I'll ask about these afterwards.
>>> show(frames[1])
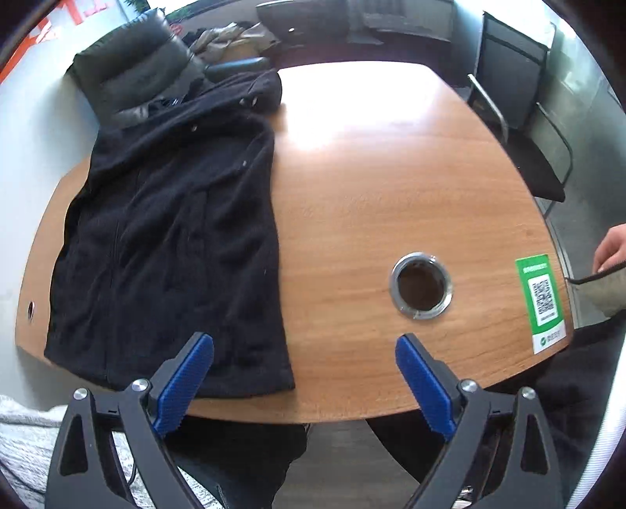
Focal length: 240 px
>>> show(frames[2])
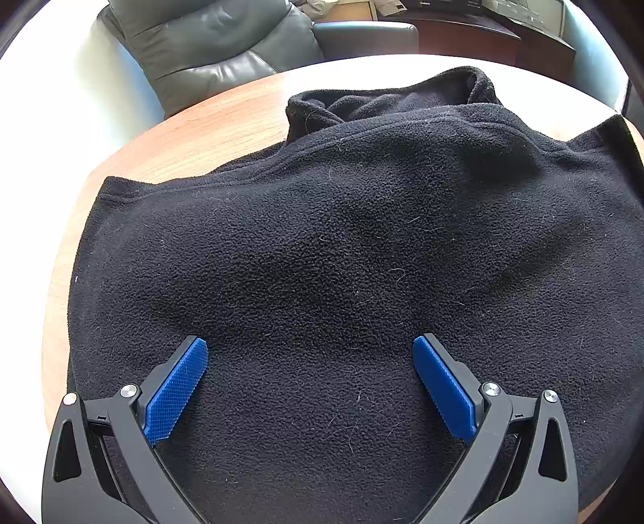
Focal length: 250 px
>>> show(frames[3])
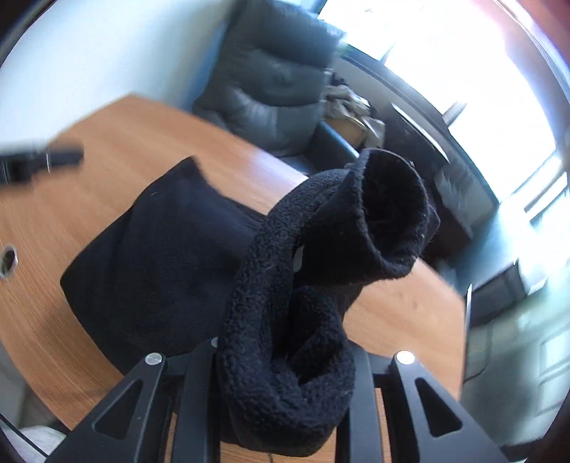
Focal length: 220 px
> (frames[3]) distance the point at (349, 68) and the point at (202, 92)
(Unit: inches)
About 47.9 inches
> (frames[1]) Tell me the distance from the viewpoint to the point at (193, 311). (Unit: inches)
About 9.3 inches
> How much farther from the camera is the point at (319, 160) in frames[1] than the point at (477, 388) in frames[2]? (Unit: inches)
9.1 inches
